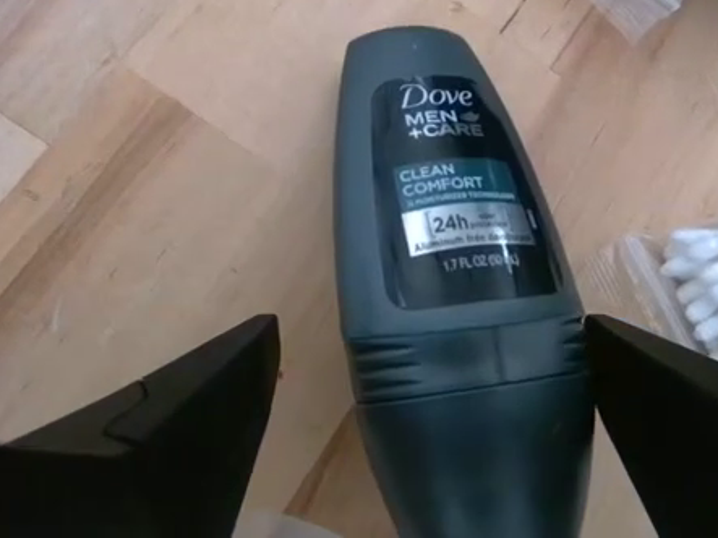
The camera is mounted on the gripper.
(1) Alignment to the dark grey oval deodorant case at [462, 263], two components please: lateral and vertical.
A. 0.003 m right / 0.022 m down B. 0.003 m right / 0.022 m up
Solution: B.
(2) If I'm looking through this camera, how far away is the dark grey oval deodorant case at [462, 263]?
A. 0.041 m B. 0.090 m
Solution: B.
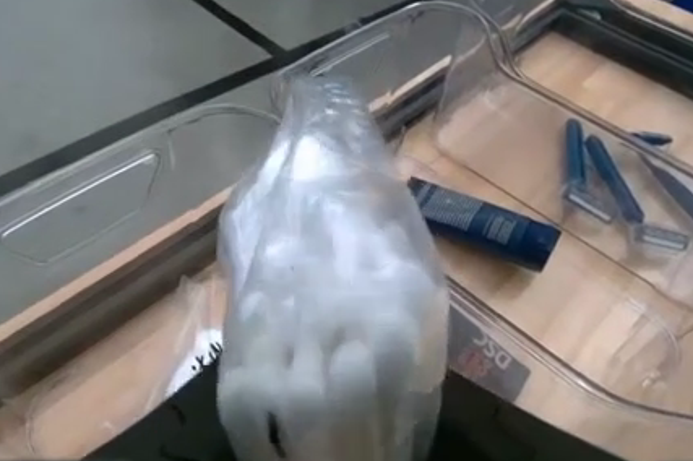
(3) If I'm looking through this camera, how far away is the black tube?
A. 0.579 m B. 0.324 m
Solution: B.
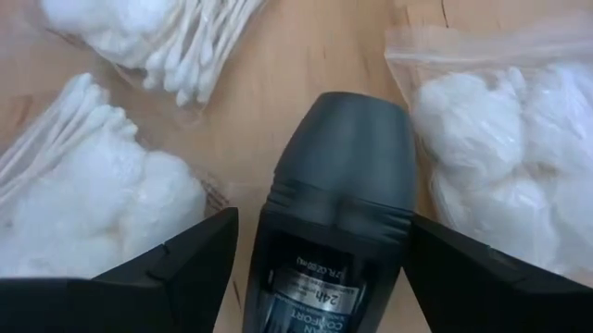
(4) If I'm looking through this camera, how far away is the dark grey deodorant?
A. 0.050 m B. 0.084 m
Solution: B.
